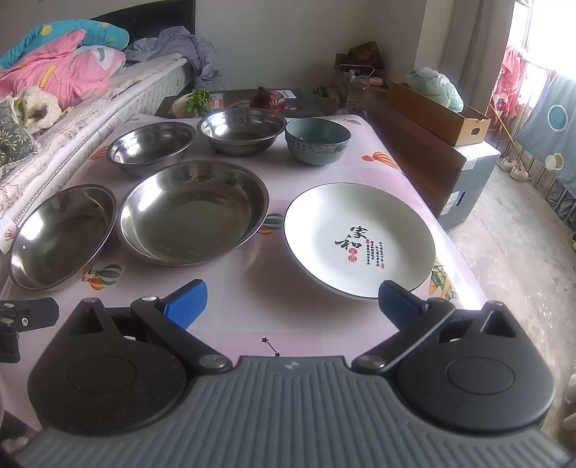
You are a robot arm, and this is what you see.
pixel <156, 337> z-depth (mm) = 66
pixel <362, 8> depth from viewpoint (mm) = 1464
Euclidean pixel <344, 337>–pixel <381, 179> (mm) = 300
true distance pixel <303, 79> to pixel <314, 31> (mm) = 394
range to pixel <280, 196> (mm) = 394
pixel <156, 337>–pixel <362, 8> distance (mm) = 2172
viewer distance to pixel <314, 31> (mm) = 1596
